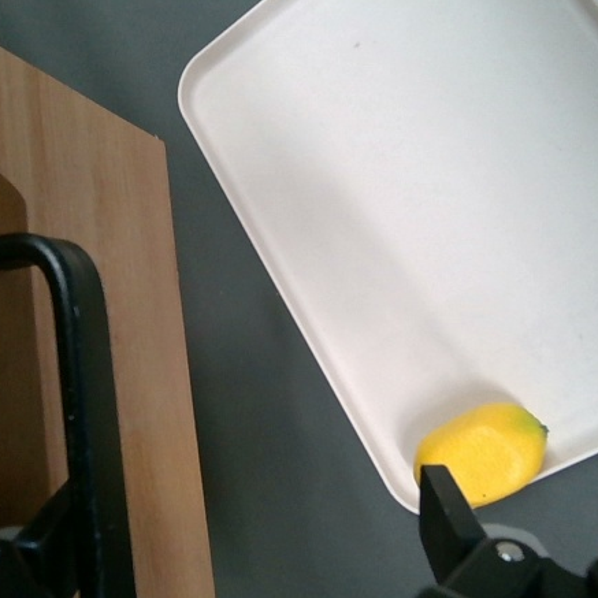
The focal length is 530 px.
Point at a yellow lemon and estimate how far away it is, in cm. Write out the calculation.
Pixel: (481, 453)
Edges: (461, 415), (502, 498)
Size in the image = √((502 − 461)² + (498 − 415)²) = 93 px
Real size ≈ 5.1 cm
Distance from the camera = focal length × real size ÷ size in the image = 530 × 5.1 ÷ 93 = 29.1 cm
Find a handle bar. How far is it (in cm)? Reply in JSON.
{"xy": [85, 403], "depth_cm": 12.1}
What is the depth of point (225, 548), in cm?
41.2
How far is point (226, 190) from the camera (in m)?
0.405
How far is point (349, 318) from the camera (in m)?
0.377
